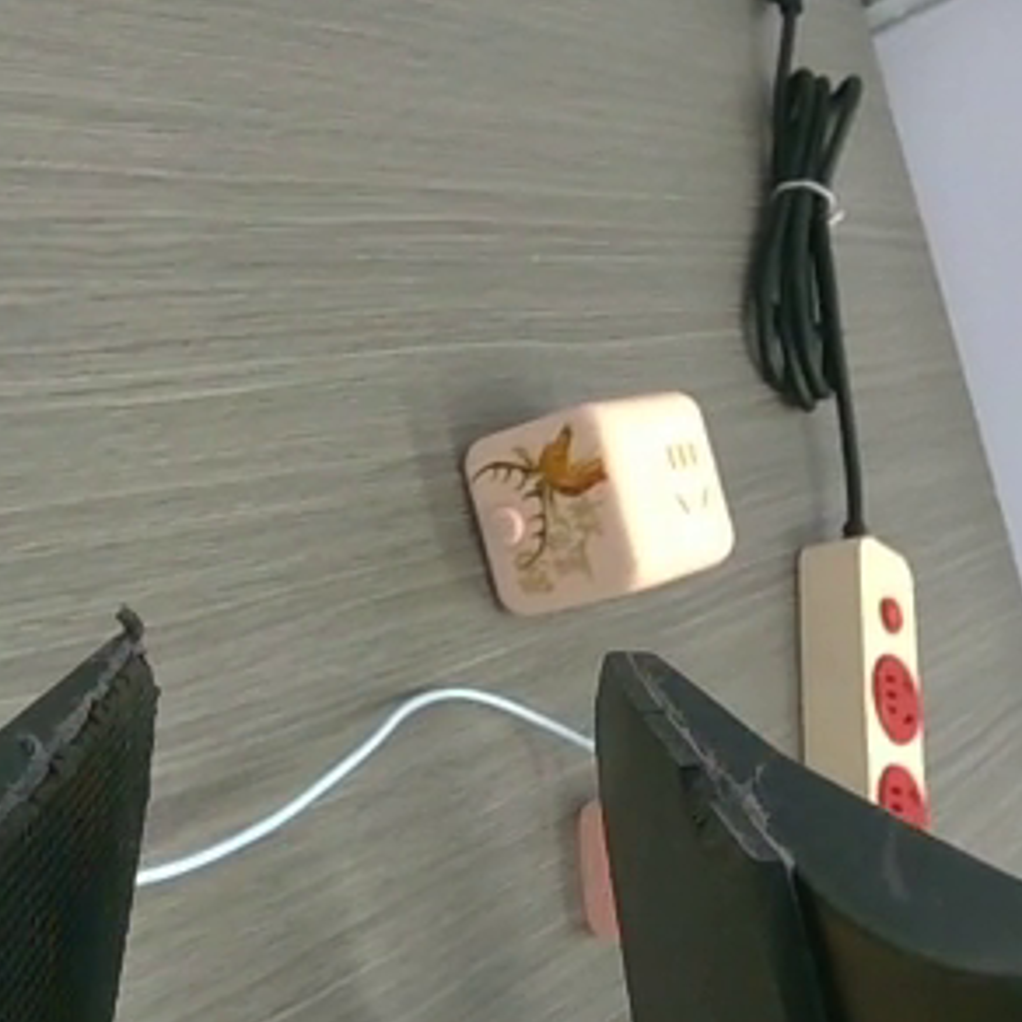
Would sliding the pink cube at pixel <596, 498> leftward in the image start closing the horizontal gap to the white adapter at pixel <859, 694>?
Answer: no
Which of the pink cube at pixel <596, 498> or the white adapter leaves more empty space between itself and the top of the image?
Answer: the white adapter
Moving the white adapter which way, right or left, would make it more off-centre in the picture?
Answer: right
